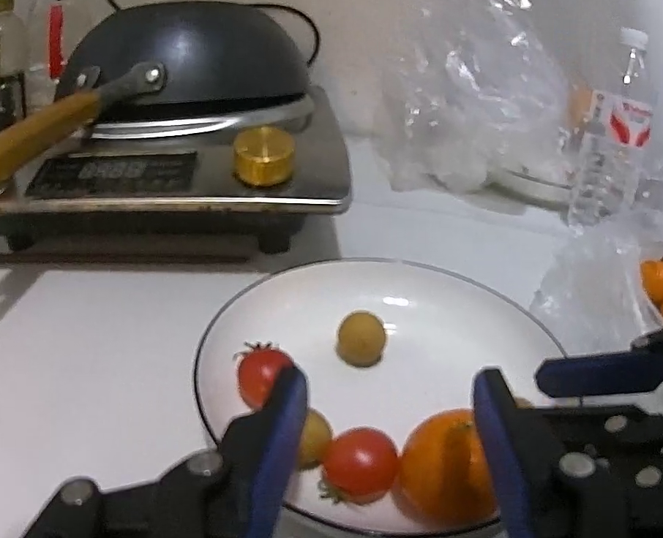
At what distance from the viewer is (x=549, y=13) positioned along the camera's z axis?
585mm

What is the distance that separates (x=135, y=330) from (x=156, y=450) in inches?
3.60

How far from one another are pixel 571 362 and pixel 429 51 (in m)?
0.374

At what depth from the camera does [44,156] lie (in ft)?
0.943

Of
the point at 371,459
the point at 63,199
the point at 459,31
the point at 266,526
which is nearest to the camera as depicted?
the point at 266,526

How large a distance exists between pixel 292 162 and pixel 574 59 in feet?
2.065

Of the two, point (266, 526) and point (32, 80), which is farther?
point (32, 80)

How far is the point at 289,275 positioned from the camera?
0.252 metres

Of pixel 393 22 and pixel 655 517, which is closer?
pixel 655 517

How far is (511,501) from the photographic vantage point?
73 millimetres

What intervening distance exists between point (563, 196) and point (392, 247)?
23.4 cm

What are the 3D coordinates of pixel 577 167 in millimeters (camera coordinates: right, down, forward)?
(257, -109, 413)

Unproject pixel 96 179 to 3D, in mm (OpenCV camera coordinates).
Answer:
(-160, -59, 270)

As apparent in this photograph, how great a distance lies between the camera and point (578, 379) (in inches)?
6.30

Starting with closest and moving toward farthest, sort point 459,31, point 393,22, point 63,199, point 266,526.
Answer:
point 266,526
point 63,199
point 459,31
point 393,22

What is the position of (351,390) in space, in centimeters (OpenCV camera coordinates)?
(0.9, 5.9, 21.1)

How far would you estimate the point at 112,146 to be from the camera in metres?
0.301

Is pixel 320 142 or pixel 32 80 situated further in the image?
pixel 32 80

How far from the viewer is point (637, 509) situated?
0.189 ft

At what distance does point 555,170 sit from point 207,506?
0.485 m

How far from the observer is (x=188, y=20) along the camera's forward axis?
36.7cm

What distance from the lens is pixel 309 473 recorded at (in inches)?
6.48

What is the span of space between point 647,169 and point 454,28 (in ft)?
0.831
